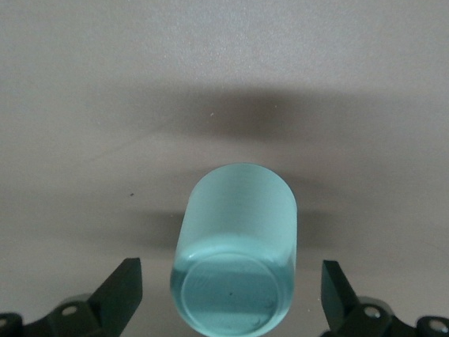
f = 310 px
the depth at the light blue cup at 232,278?
A. 184 mm
B. 130 mm
B
